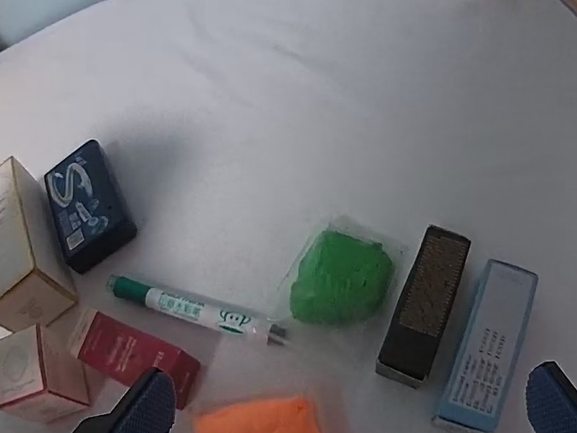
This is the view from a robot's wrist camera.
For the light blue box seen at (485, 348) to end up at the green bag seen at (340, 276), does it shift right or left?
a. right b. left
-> b
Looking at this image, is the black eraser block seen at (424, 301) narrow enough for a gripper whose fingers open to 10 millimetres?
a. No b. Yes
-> a
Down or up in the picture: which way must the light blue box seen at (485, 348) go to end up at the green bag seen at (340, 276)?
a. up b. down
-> a
